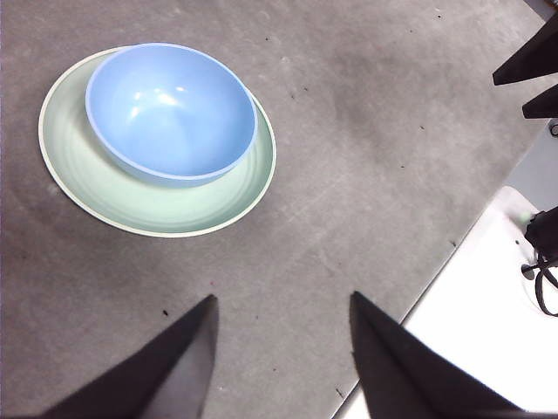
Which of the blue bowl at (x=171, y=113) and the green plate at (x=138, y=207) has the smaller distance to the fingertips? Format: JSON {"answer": "green plate"}
